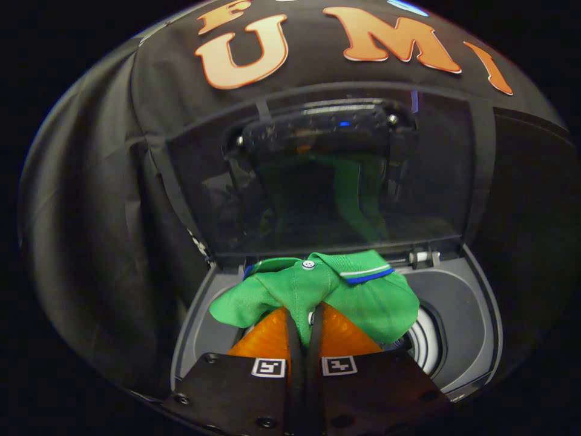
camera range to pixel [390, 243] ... 22 cm
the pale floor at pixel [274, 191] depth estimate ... Not found
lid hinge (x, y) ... [423, 257]
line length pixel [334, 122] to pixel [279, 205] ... 12 cm
